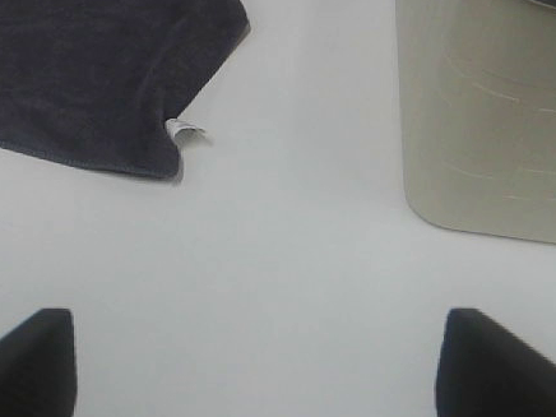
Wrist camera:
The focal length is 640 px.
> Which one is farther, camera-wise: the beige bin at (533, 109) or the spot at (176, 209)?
spot at (176, 209)
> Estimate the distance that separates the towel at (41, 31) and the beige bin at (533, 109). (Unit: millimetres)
407
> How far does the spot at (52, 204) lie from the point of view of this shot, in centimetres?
43.7
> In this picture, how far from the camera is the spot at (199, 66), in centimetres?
53.8
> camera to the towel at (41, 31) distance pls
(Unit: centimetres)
54.6
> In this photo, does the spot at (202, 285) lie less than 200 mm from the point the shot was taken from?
No.
